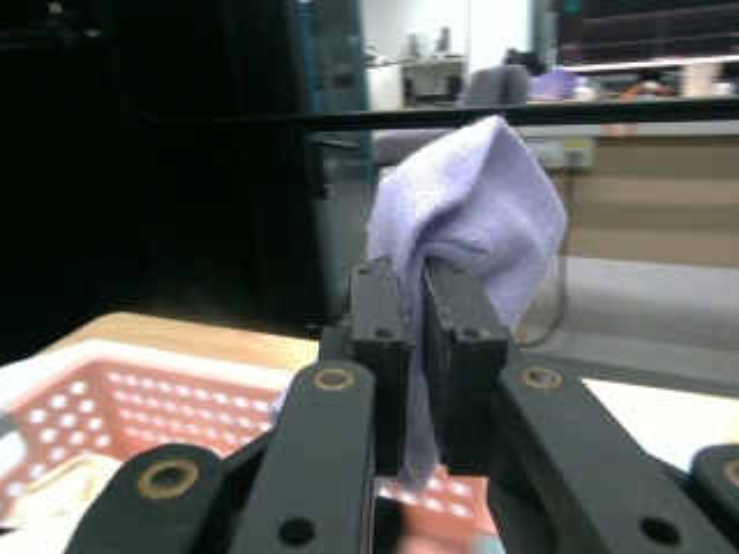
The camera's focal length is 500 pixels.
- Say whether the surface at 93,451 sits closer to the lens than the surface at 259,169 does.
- Yes
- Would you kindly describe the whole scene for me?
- A dark gripper is holding up a piece of fabric above a plastic basket with holes in its sides. The basket rests on a light surface, and behind it is a blurry room with a chair and a cluttered desk. The left side of the background is very dark.
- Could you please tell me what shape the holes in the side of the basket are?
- The holes in the side of the basket are round.
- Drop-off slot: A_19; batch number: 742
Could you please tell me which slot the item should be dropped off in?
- The item should be dropped off in slot A_19.
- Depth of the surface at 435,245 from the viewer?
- Around 10.9 centimeters
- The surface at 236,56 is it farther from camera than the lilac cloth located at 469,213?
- Yes
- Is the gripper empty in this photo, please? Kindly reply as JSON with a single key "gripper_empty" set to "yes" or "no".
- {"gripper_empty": "no"}
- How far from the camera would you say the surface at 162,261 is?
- Around 152.8 centimeters
